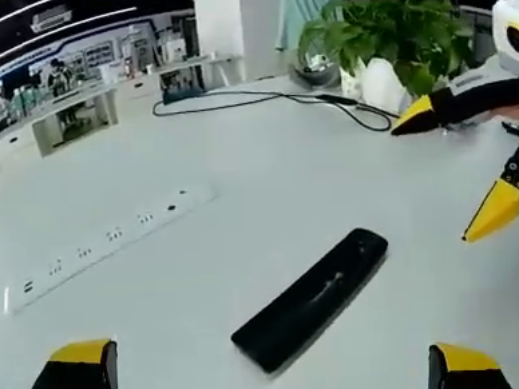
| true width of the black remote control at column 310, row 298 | 0.04 metres |
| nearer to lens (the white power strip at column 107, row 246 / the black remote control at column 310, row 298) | the black remote control |
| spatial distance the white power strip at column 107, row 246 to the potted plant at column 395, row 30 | 0.59 metres |
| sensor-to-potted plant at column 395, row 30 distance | 0.44 metres |
